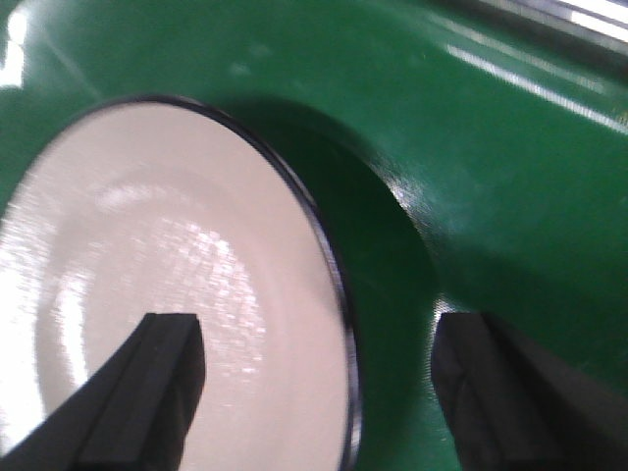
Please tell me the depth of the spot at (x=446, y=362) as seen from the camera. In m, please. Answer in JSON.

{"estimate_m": 0.099}

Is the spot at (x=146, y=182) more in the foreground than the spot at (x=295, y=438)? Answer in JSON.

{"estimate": false}

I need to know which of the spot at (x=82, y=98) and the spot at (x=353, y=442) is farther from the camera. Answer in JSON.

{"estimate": "spot at (x=82, y=98)"}

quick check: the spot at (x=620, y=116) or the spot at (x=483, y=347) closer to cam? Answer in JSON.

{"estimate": "spot at (x=483, y=347)"}

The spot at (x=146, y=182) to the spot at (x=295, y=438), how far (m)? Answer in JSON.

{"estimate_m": 0.125}

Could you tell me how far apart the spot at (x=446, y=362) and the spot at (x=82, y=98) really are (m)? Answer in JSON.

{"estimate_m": 0.265}

